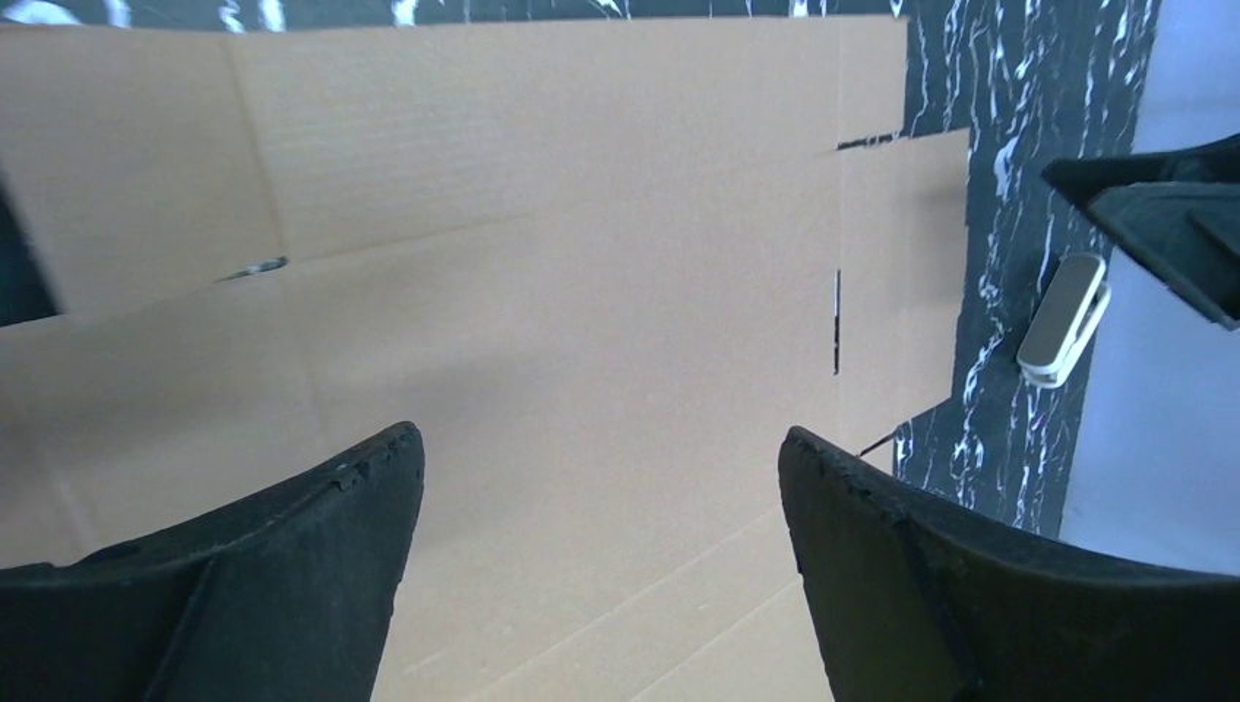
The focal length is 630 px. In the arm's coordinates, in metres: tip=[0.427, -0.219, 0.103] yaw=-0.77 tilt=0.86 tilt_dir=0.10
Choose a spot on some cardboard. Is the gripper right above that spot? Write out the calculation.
Cardboard: at (571, 225)
Where the gripper would land: (453, 359)
Error right in the image ≈ 0.047 m
Error up in the image ≈ 0.043 m
Image right, in the arm's axes = (cos(yaw), sin(yaw)) = (cos(-0.77), sin(-0.77)) = (0.718, -0.696)
Image up, in the arm's axes = (-sin(yaw), cos(yaw)) = (0.696, 0.718)
Move = error right × image right + error up × image up = 0.047 × (0.718, -0.696) + 0.043 × (0.696, 0.718) = (0.064, -0.002) m
Goal = tip + move = (0.427, -0.219) + (0.064, -0.002) = (0.491, -0.221) m
Distance to move = √(0.064² + (-0.002)²) = 0.064 m
Lined up (within 0.02 m)? 0.064 ≥ 0.02, so no
